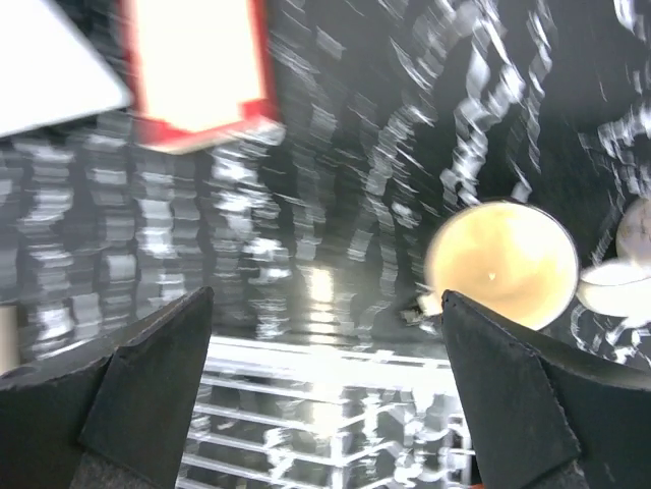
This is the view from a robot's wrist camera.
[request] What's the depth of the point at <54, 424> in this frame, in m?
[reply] 0.064
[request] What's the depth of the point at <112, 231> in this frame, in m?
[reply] 0.459
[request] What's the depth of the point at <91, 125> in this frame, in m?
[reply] 0.462
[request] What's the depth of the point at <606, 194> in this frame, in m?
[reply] 0.304
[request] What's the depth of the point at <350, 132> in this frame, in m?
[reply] 0.366
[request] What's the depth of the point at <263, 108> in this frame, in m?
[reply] 0.375
